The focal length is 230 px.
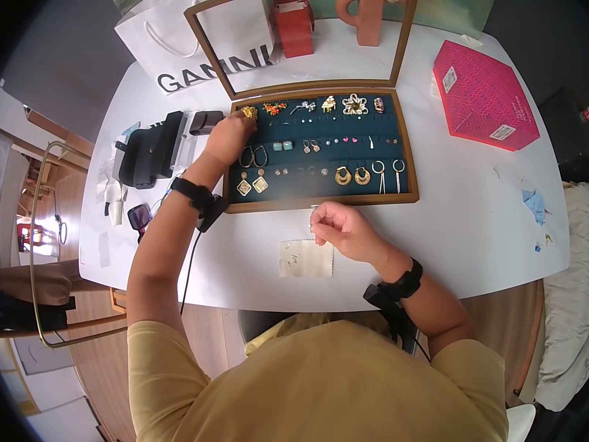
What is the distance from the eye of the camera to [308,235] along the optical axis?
15.60 inches

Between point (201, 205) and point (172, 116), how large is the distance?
1.045ft

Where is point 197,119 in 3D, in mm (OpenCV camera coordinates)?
(-216, -219, 426)

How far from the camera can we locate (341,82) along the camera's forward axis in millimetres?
395

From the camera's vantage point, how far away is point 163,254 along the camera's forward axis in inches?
10.81

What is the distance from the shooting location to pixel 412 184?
1.152ft

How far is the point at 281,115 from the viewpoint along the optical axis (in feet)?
1.378

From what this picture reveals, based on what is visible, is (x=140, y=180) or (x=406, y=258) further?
(x=140, y=180)

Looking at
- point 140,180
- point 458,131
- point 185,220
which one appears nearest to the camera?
point 185,220

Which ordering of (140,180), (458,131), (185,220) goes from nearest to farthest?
(185,220) → (458,131) → (140,180)

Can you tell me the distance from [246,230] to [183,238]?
0.449 ft

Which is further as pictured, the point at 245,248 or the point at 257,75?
the point at 257,75

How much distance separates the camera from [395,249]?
30.8 centimetres

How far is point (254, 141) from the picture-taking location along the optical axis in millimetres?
417

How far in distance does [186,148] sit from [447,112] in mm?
598

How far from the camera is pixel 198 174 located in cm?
32.0

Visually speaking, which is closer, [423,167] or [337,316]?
[423,167]

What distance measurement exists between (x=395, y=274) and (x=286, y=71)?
49.2cm

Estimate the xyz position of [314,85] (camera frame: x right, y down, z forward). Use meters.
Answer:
(0.035, -0.277, 0.401)

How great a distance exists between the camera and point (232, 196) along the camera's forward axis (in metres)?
0.410

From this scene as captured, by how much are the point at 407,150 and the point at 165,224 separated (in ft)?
1.366

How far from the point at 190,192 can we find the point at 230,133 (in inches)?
4.49

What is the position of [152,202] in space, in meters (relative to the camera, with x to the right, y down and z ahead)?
(-0.347, -0.046, 0.470)
